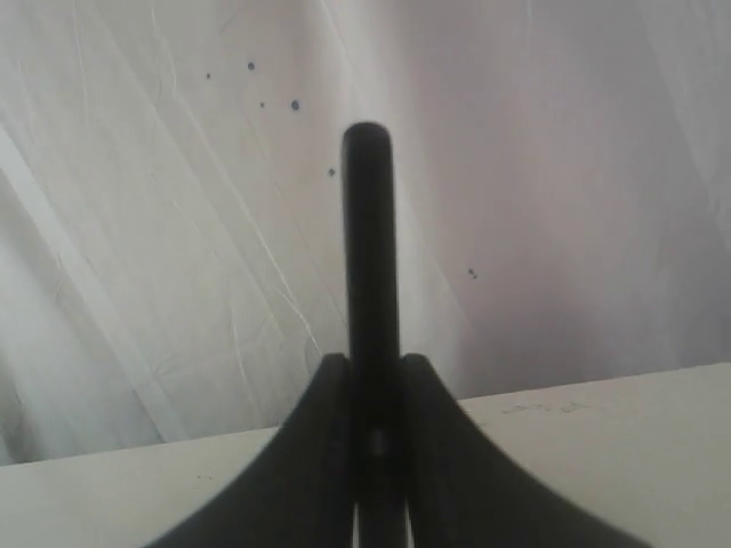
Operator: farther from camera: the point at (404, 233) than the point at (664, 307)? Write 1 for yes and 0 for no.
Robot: 1
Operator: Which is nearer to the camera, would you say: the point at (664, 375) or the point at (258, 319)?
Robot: the point at (664, 375)
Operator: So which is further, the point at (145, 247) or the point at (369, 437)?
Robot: the point at (145, 247)
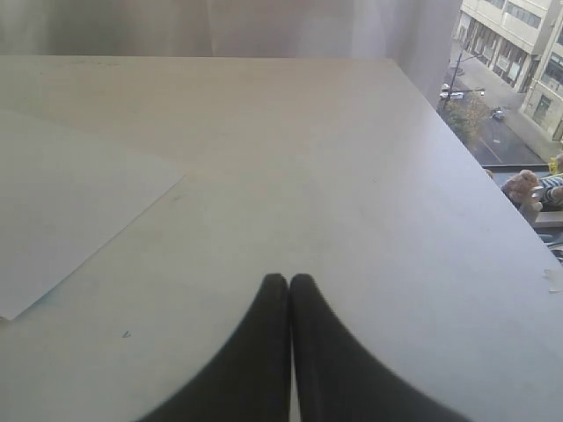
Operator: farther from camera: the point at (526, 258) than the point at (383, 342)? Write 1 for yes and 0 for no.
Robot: 1
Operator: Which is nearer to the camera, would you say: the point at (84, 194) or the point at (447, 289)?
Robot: the point at (447, 289)
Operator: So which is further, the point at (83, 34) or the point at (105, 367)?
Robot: the point at (83, 34)
